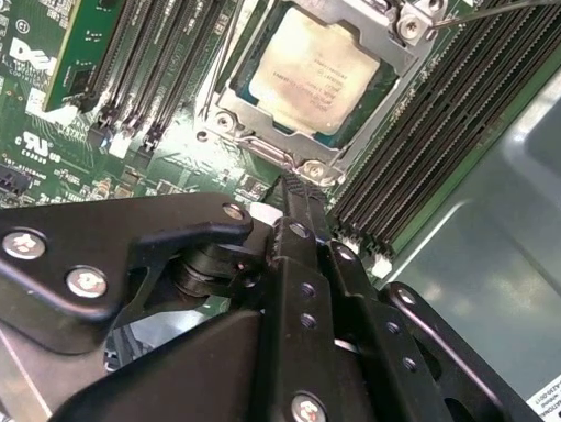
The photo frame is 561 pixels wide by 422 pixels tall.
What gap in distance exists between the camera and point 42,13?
0.169m

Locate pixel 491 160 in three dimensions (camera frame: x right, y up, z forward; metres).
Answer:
(0.097, 0.023, 0.204)

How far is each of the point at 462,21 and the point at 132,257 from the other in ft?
0.466

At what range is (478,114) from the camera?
19.7 centimetres

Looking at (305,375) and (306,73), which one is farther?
(306,73)

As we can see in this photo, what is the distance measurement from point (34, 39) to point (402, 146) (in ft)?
0.535

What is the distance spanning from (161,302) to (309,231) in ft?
0.155

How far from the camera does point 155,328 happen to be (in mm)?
269

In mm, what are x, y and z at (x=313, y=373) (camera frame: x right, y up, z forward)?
(5, -26, 70)

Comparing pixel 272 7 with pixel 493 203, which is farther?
pixel 493 203

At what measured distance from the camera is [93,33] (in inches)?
6.10

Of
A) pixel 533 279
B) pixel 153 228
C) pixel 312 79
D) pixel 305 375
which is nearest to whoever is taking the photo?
pixel 305 375

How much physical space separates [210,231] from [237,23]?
10.6cm

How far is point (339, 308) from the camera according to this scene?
4.24 inches

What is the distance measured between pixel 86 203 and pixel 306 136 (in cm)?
12.3

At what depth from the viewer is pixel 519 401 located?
0.097 m

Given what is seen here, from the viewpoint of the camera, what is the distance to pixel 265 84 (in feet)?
0.587

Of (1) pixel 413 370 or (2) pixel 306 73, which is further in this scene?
(2) pixel 306 73

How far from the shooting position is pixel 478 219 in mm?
196

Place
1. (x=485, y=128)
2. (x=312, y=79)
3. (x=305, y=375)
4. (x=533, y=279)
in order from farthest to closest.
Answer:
(x=485, y=128) → (x=312, y=79) → (x=533, y=279) → (x=305, y=375)

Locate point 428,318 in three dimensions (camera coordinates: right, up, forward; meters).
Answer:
(0.039, -0.028, 0.116)

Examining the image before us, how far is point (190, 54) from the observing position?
17.8cm

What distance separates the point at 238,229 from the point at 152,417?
0.059 meters
